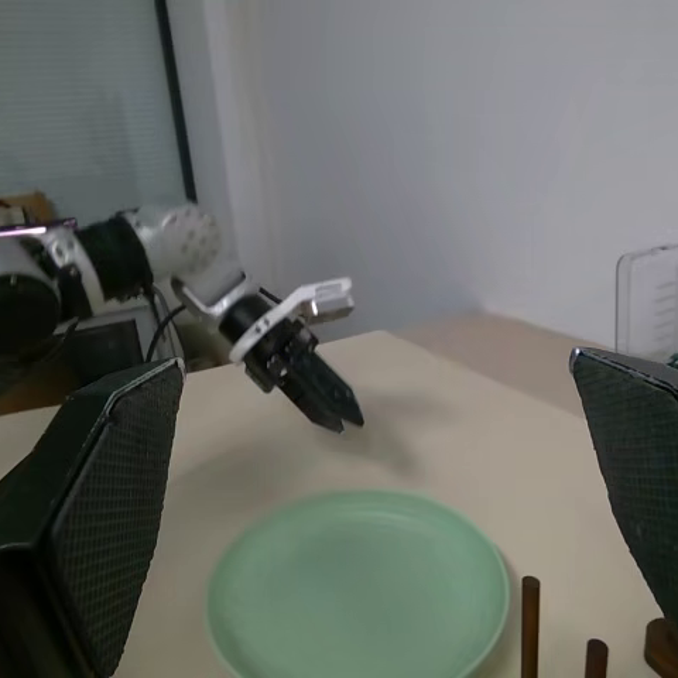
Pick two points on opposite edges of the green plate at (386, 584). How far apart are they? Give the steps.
Physical size: about 19.1 cm
Edge pixels: (209, 584), (509, 584)
Apparent size = 509 - 209 = 300 px
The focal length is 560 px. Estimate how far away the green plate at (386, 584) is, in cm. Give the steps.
Depth = focal length * physical size / apparent size = 560 * 19.1 / 300 = 35.7 cm
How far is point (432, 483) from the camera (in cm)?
47.8
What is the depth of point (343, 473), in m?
0.507
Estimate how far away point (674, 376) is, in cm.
7.7
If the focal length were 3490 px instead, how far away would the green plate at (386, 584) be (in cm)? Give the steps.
Depth = focal length * physical size / apparent size = 3490 * 19.1 / 300 = 222.2 cm
